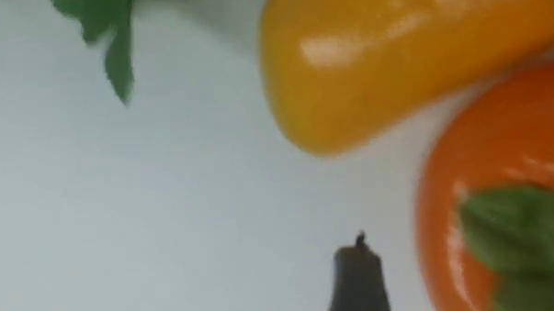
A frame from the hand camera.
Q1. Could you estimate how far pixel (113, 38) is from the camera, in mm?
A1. Around 249 mm.

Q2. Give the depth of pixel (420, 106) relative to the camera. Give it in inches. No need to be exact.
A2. It's 9 in away.

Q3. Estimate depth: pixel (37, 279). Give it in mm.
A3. Roughly 336 mm from the viewpoint.

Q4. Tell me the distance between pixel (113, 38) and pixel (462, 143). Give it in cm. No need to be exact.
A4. Approximately 11 cm.

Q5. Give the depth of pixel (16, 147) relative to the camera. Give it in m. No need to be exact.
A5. The camera is 0.33 m from pixel (16, 147).

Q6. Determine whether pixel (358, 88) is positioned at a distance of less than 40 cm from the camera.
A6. yes

